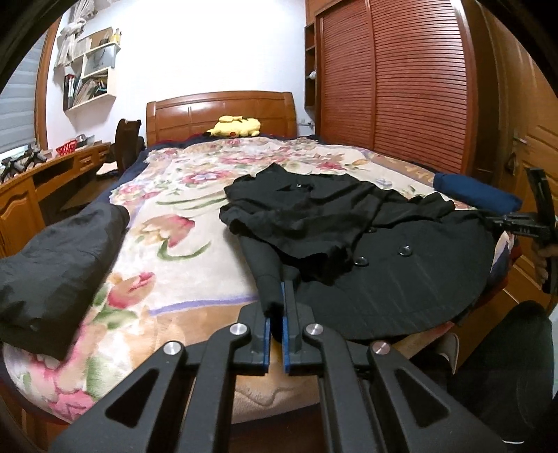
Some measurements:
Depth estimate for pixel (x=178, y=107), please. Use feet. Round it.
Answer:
5 feet
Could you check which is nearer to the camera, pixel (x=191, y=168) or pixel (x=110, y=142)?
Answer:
Pixel (x=191, y=168)
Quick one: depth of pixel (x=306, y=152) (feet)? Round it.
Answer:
4 feet
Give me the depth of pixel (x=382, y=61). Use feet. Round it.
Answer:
3 feet
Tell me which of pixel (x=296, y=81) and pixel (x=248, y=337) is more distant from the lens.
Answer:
Pixel (x=296, y=81)
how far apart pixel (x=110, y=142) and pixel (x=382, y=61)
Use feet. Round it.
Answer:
8 feet
